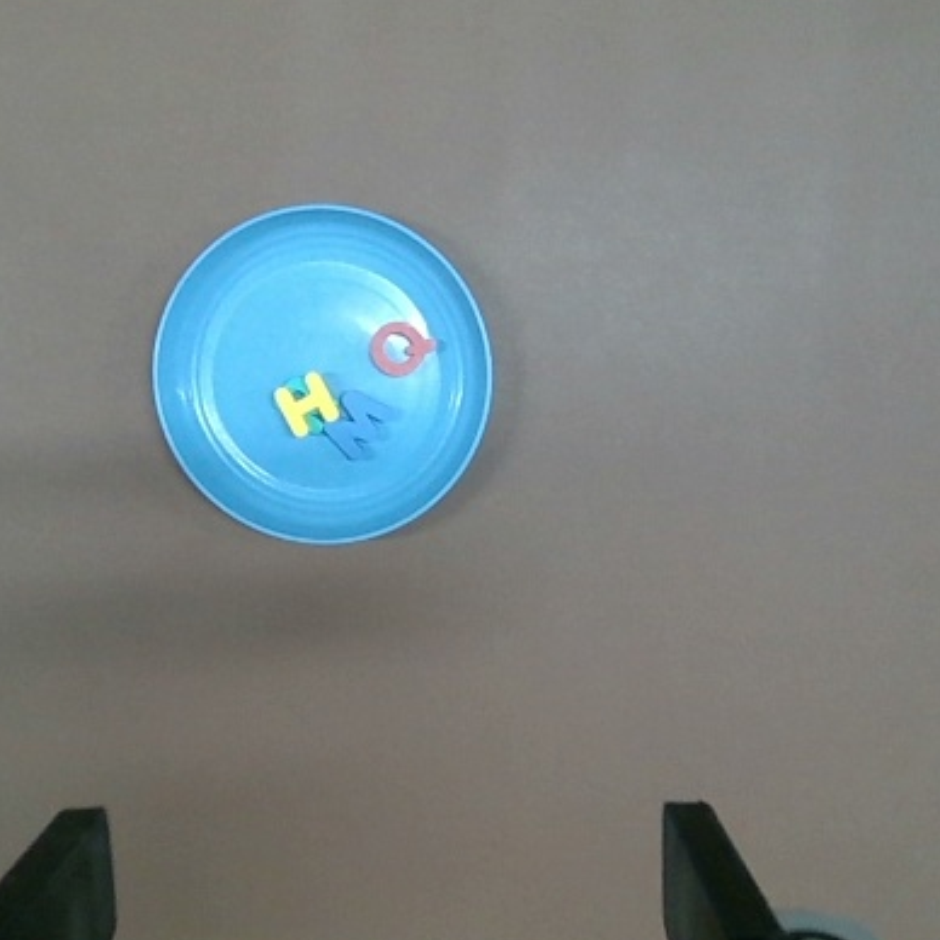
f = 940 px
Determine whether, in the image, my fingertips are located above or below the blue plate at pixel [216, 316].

below

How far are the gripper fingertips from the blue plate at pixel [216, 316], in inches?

17.4

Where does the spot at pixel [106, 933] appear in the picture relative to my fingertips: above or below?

below

